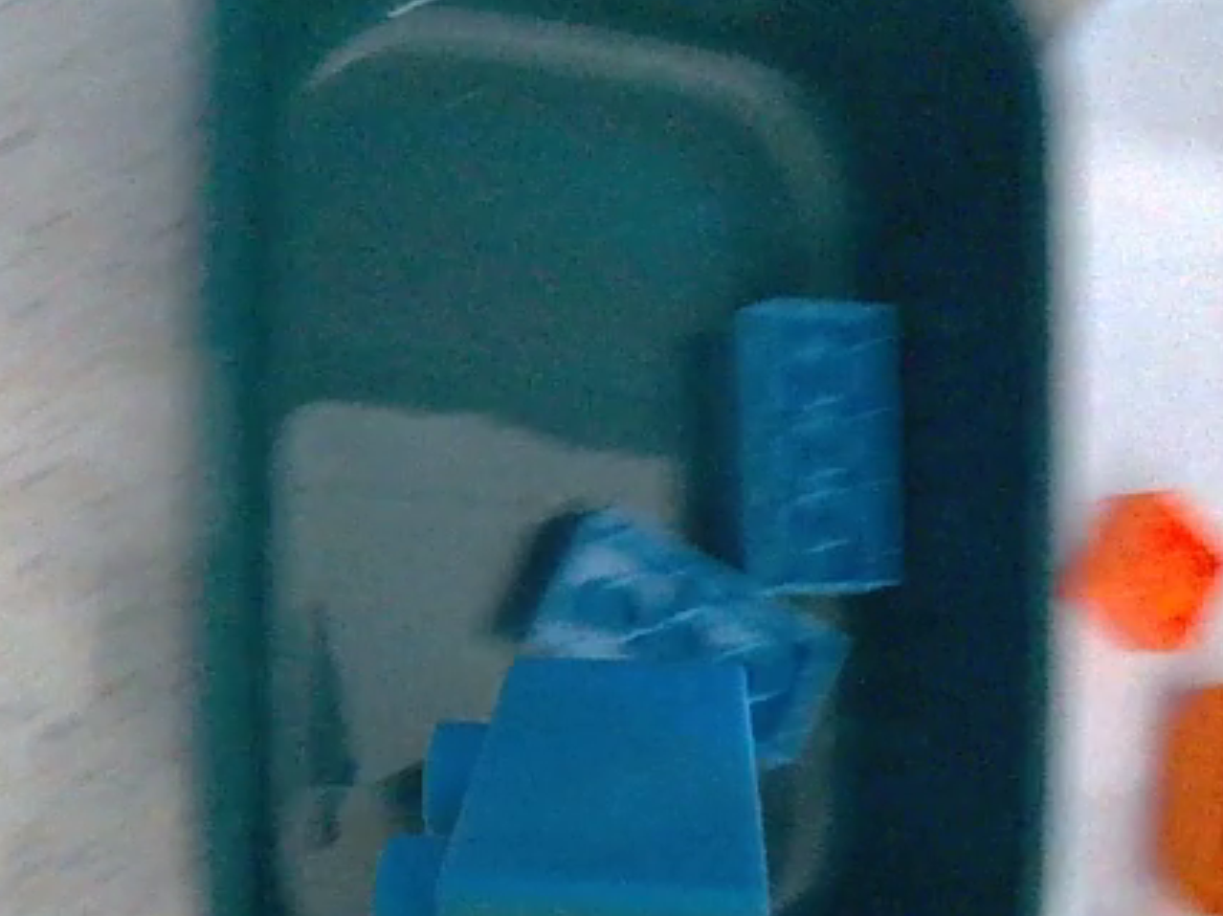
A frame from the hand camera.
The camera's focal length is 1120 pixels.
Carrying the orange lego at column 1149, row 569 to the light blue lego at column 811, row 360 means a horizontal move to the left in the frame.
Along the image's vertical axis, the orange lego at column 1149, row 569 is displaced from the light blue lego at column 811, row 360 in this direction: down.
